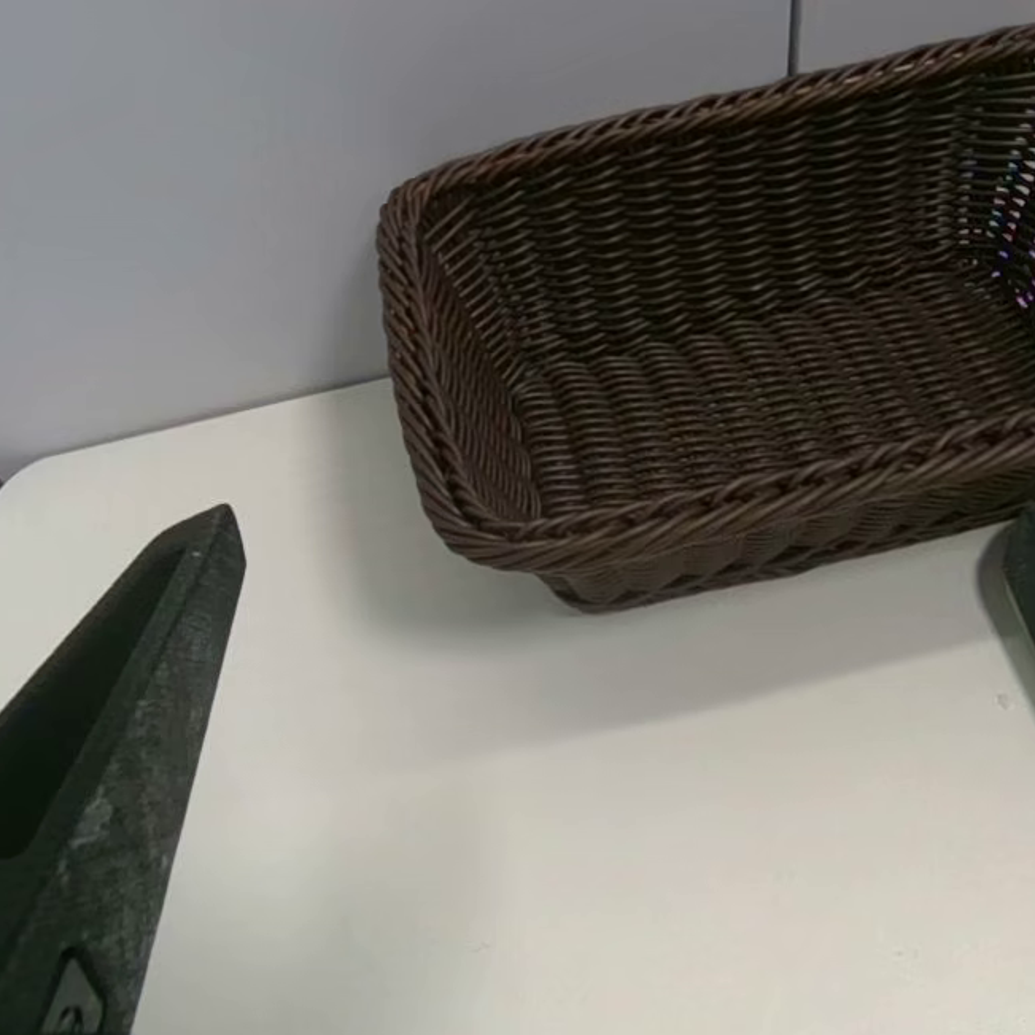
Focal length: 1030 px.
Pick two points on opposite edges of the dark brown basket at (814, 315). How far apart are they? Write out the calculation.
True span ≈ 19.0 cm
Opposite edges: (808, 75), (913, 540)
Span in the image = √((913 - 808)² + (540 - 75)²) = 477 px
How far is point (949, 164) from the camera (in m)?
0.438
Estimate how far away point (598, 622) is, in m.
0.409
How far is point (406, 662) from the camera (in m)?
0.413
